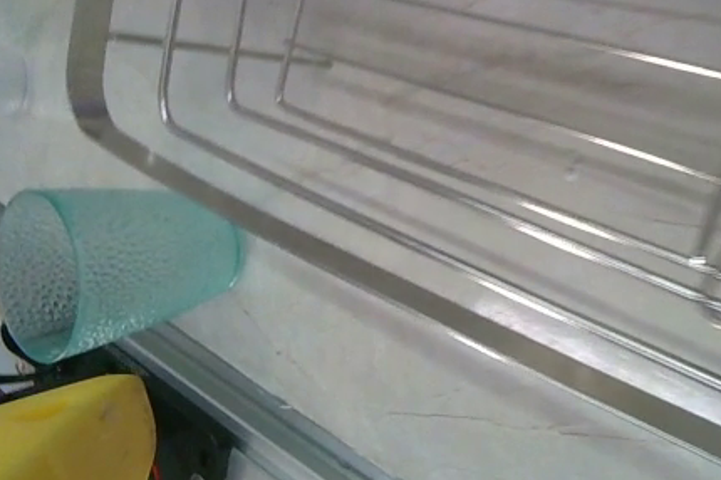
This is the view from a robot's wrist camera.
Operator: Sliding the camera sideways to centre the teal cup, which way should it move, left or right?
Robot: Left
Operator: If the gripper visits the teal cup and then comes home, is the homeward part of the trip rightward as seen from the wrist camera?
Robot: Yes
